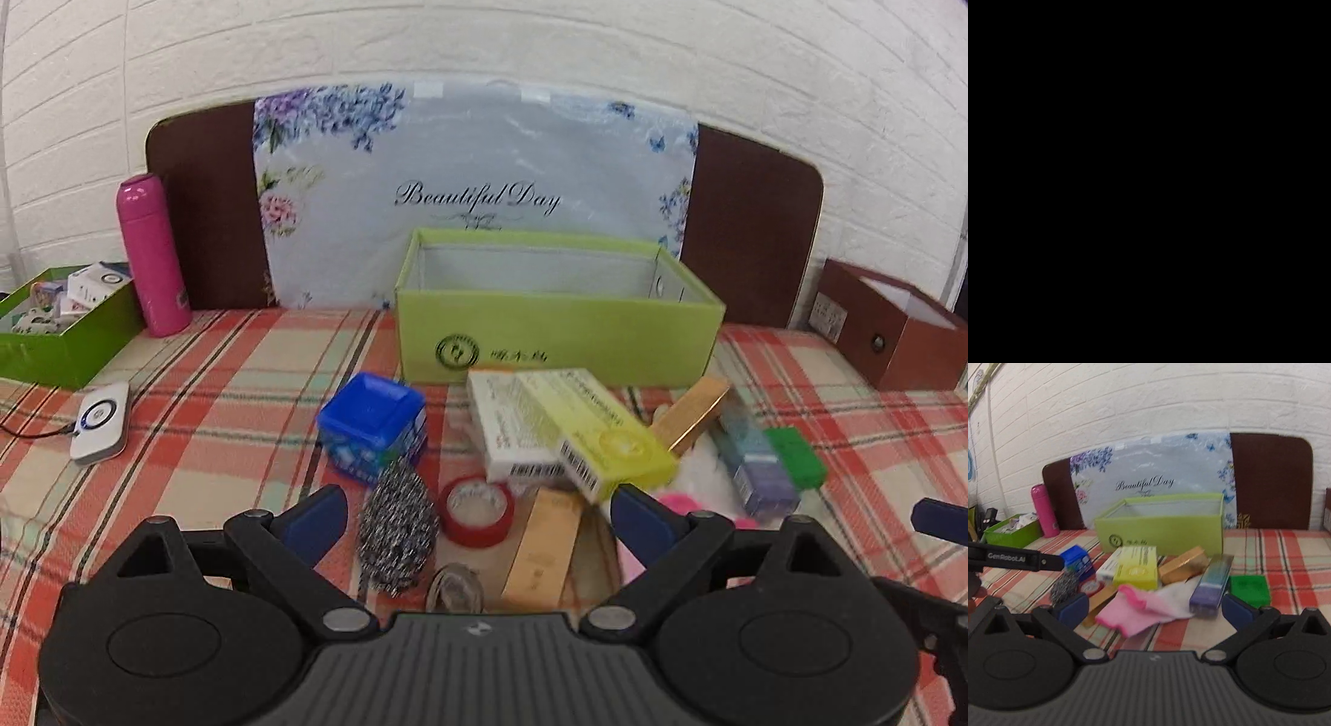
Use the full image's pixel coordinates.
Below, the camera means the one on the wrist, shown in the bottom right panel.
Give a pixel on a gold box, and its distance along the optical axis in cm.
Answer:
[1183,568], 32.3 cm

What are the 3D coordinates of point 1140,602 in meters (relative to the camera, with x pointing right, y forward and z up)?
(-0.011, 0.244, -0.070)

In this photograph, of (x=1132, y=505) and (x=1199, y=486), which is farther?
(x=1132, y=505)

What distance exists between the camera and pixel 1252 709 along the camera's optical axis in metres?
0.033

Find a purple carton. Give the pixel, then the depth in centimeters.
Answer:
(1211, 589), 27.5 centimeters

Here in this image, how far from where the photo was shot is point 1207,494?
1.623 feet

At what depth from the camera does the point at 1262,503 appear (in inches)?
17.99

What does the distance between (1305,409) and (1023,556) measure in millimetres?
628

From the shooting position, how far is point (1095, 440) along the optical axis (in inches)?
22.21

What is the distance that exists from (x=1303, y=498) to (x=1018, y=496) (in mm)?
1073

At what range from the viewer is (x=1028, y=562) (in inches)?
6.81

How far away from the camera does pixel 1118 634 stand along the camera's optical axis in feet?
0.889

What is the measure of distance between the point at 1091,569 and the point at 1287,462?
1.684 feet

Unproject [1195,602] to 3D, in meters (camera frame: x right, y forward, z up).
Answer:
(0.059, 0.256, -0.074)

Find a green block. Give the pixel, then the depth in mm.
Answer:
(1249,590), 277 mm

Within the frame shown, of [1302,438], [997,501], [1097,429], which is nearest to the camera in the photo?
[1302,438]

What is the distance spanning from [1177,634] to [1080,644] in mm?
222

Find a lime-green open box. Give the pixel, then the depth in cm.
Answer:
(1162,530), 41.0 cm

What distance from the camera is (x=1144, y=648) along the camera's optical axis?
243mm

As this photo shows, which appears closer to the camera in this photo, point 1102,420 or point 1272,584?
point 1272,584

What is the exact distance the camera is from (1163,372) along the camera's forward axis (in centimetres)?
40.7
